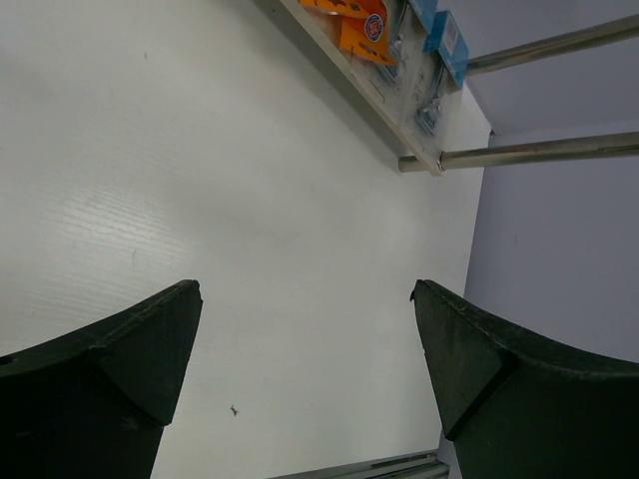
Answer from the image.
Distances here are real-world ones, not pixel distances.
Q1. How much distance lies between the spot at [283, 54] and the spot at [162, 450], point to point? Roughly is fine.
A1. Approximately 39 cm.

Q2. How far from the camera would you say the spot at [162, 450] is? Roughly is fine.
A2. Looks like 32 cm.

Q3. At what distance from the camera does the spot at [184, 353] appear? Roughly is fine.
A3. About 13 cm.

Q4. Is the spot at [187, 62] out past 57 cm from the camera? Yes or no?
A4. no

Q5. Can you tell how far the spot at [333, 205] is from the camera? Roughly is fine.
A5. Around 48 cm.

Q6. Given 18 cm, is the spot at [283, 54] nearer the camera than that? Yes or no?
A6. no

